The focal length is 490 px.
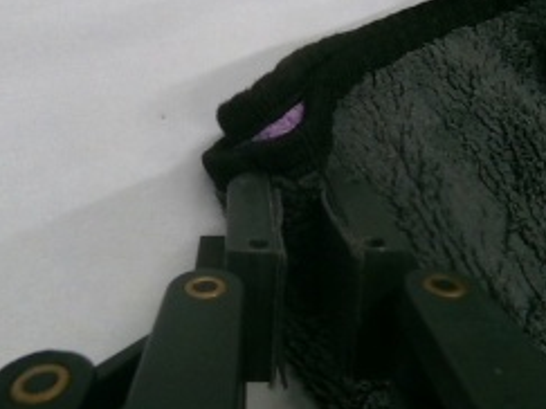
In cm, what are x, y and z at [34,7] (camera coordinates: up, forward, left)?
(5.0, 11.8, 6.1)

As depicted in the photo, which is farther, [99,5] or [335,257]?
[99,5]

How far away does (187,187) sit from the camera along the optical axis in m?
0.11

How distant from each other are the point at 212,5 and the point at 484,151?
0.09m

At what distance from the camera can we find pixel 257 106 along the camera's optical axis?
101 millimetres

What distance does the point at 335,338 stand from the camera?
0.08 m

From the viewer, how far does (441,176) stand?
0.12 m

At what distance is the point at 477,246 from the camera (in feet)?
0.36

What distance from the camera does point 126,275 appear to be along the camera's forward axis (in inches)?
4.02

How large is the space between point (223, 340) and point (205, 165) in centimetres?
5.7

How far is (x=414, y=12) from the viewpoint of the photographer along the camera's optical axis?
0.14 metres

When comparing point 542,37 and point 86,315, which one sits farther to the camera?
point 542,37

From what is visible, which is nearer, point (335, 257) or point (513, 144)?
point (335, 257)

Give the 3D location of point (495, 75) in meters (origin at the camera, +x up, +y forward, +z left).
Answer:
(0.037, 0.142, -0.064)

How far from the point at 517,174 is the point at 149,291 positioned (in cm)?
9.6

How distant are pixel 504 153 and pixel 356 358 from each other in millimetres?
79

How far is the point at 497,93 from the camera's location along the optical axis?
0.455 feet

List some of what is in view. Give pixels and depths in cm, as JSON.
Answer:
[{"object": "thick hem", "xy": [394, 34], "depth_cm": 13.4}]
